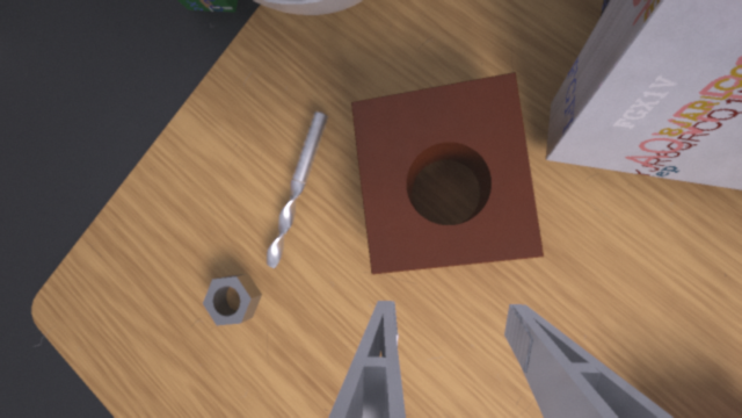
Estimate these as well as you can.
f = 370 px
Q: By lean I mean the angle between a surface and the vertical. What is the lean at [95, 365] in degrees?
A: Approx. 90 deg
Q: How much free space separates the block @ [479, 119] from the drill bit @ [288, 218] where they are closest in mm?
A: Approx. 23 millimeters
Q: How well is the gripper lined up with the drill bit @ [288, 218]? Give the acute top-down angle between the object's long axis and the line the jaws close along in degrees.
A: Approx. 73 deg
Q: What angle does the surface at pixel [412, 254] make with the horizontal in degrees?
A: Approx. 0 deg
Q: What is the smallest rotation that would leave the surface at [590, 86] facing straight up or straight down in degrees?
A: Approx. 90 deg
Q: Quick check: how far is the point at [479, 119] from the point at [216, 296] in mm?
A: Approx. 169 millimeters
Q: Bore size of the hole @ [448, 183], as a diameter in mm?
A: Approx. 36 millimeters
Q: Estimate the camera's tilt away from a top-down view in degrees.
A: Approx. 10 deg
